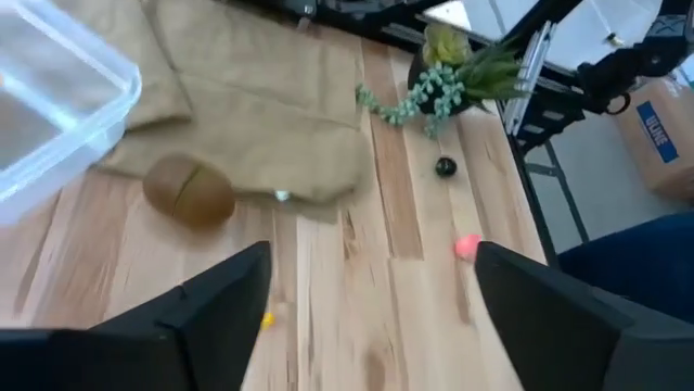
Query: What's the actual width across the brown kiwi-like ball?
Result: I'd put it at 4.5 cm.
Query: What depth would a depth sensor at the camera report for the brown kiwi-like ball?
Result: Its depth is about 24.7 cm.
